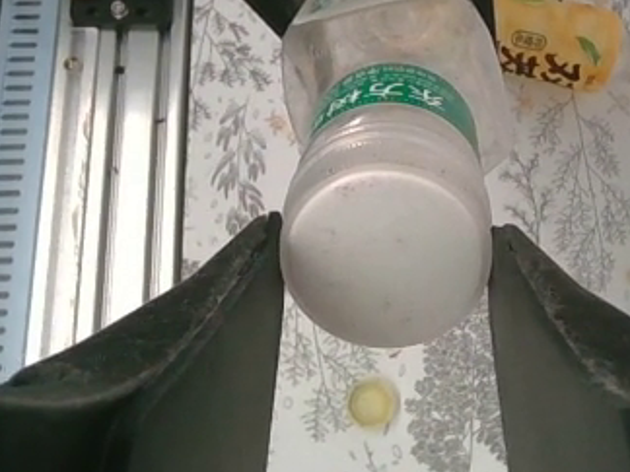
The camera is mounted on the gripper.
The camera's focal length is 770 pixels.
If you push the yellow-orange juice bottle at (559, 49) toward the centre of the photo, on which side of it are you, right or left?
right

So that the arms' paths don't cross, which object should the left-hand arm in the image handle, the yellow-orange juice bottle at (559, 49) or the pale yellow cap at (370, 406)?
the pale yellow cap

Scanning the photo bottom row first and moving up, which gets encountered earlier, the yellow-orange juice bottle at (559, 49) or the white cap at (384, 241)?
the white cap

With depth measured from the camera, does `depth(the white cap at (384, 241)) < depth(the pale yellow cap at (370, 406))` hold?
yes

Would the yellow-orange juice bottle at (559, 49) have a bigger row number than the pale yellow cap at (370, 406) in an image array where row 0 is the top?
no

